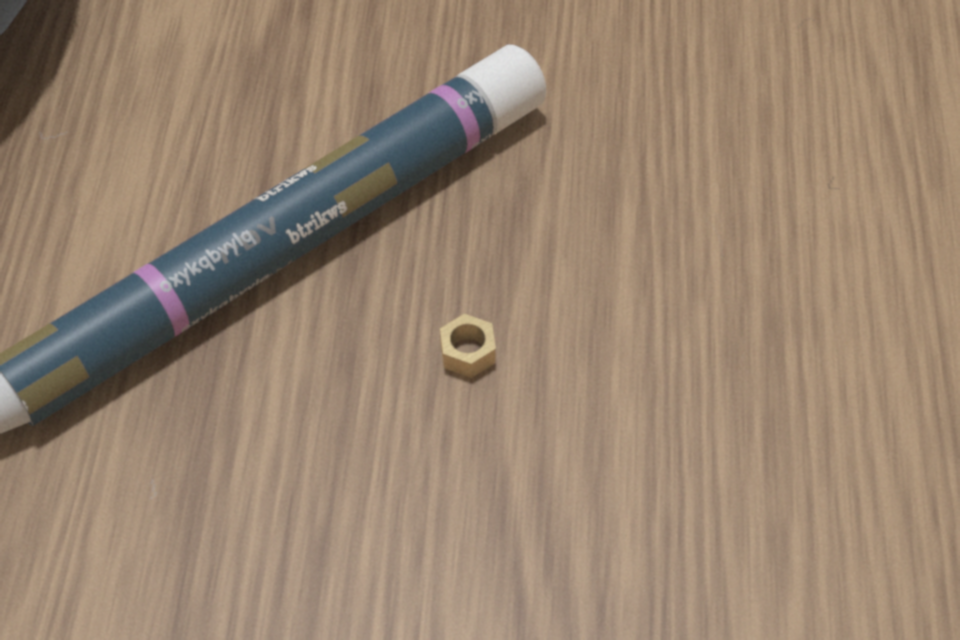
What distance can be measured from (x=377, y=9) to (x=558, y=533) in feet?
0.436

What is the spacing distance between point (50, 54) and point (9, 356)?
8.8 cm

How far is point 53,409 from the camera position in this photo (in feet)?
0.915

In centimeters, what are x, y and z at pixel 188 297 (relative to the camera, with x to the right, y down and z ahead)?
(-5.3, -0.4, 28.6)

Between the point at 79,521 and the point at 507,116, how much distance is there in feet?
0.377

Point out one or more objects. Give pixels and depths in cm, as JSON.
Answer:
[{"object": "nut", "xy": [463, 332], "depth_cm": 29.2}]

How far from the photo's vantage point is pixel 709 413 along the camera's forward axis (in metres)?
0.285

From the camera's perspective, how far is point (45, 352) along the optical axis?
0.276 m

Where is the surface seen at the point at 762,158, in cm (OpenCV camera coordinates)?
(5.7, -3.3, 32.0)

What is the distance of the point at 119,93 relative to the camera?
0.330 m

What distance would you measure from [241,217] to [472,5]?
0.084 m

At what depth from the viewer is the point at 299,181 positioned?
29.9cm

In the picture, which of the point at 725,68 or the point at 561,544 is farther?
the point at 725,68

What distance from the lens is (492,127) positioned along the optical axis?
31.5 centimetres

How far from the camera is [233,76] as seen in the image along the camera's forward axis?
333mm

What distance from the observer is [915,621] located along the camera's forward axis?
0.262m

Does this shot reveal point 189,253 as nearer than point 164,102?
Yes

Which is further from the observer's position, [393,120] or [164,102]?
[164,102]
